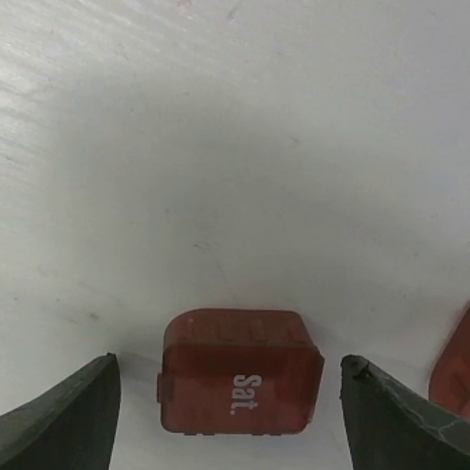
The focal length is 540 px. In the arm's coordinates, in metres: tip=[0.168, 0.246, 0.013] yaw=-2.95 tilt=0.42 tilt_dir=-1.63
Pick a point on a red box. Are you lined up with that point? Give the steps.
Red box: at (241, 372)
Where the gripper would land: (230, 365)
Offset right in the picture: about 0.001 m
Offset up in the picture: about 0.010 m
Picture right, in the arm's axes = (cos(yaw), sin(yaw)) = (cos(-2.95), sin(-2.95)) = (-0.982, -0.190)
Picture up, in the arm's axes = (-sin(yaw), cos(yaw)) = (0.190, -0.982)
Move = offset right * picture right + offset up * picture up = 0.001 * (-0.982, -0.190) + 0.010 * (0.190, -0.982) = (0.001, -0.010) m
New position = tip + move = (0.168, 0.246) + (0.001, -0.010) = (0.169, 0.236) m
Distance to move = sqrt(0.001^2 + (-0.010)^2) = 0.010 m
Lined up (within 0.02 m)? 0.010 < 0.02, so yes
